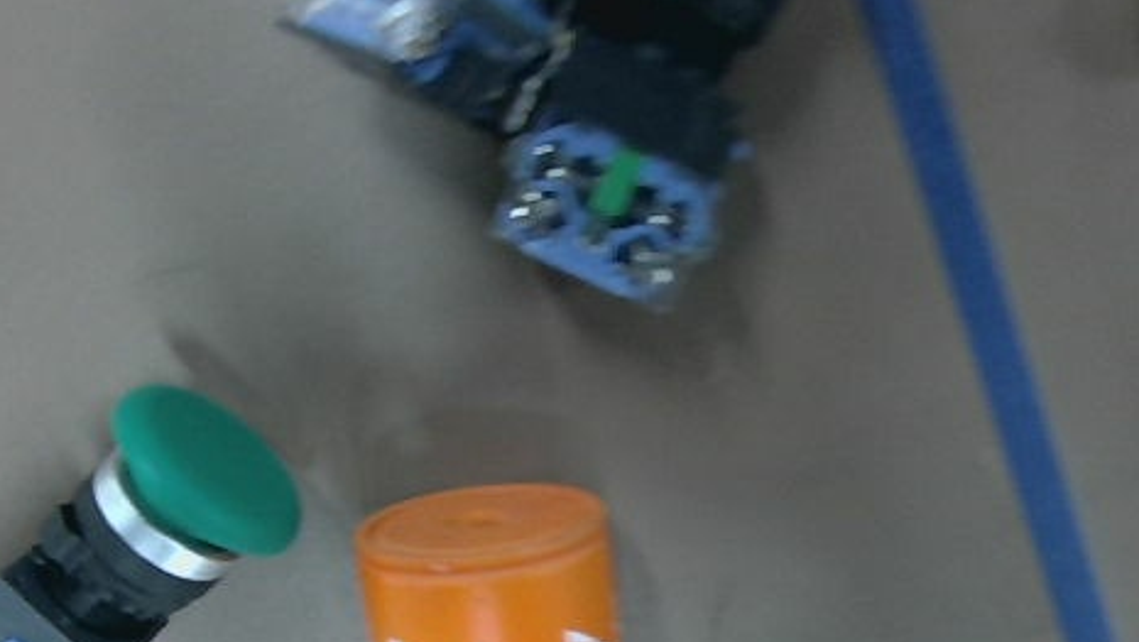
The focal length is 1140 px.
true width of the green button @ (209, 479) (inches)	1.4
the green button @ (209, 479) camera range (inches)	7.6
